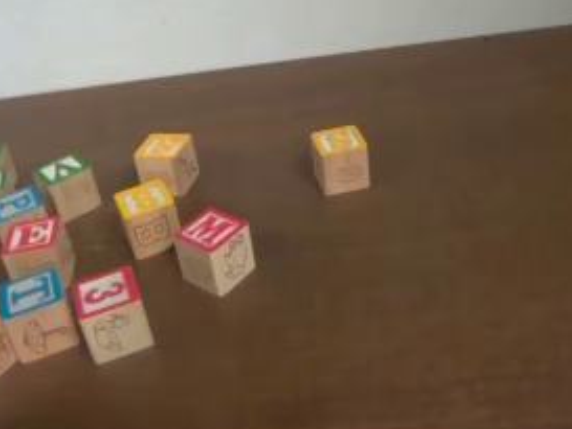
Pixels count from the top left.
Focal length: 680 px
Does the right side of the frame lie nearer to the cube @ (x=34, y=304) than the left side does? no
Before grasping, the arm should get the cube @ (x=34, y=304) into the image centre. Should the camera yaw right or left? left
